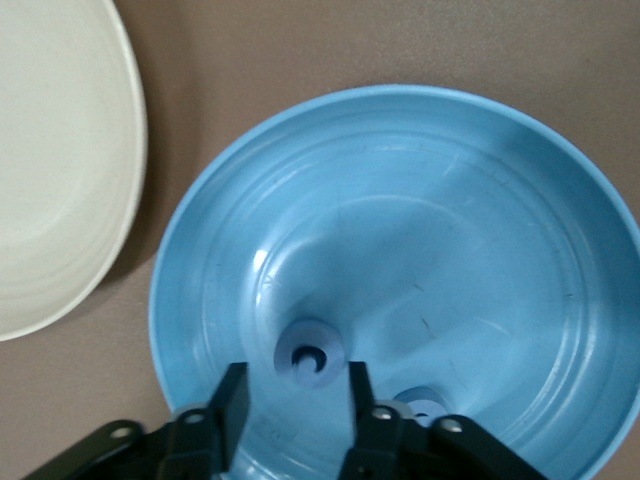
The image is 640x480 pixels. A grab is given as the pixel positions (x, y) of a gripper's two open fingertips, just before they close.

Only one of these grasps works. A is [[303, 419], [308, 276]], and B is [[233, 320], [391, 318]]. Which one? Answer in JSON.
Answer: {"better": "A", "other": "slips"}

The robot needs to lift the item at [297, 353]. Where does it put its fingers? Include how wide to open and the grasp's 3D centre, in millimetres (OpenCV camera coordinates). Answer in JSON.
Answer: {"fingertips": [[255, 334], [367, 368]], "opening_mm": 54, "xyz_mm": [-5, 51, 179]}

